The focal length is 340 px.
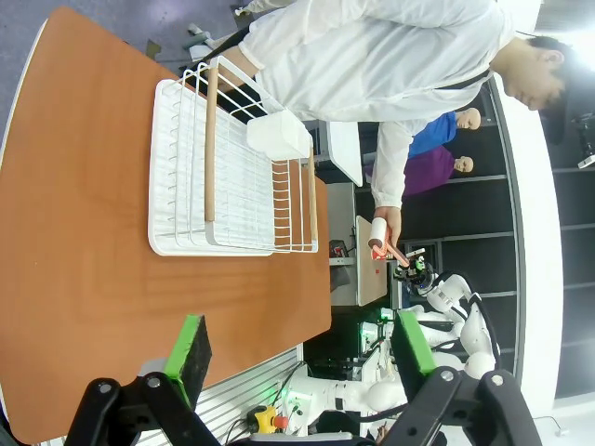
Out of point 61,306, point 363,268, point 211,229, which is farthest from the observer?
point 363,268

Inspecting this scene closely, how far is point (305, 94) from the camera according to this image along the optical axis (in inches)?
30.06

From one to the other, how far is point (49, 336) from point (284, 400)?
890 millimetres

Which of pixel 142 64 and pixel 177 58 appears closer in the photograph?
pixel 142 64

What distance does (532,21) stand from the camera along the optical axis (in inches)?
94.94

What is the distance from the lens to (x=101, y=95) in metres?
0.411

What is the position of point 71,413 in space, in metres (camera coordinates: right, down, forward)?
(-0.287, 0.235, 0.311)

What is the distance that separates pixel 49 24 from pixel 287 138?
52.3 cm

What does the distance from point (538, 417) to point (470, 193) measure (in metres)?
2.885

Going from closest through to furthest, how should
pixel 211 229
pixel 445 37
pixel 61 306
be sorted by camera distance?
pixel 61 306 < pixel 211 229 < pixel 445 37

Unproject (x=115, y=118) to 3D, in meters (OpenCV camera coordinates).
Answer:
(-0.273, -0.165, 0.438)

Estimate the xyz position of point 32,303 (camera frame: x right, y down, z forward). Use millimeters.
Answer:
(-306, 87, 296)

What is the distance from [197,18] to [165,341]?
2.206 m

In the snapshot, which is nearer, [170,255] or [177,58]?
[170,255]

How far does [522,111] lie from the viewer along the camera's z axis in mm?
3299

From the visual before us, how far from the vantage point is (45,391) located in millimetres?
285

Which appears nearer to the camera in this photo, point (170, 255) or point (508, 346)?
point (170, 255)

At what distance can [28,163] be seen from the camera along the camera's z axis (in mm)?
306

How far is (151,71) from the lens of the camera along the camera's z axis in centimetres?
50.5

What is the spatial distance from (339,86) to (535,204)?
356.8 cm

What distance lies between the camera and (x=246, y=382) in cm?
87.9

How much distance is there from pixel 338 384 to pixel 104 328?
902mm

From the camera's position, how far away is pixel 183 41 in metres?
1.806
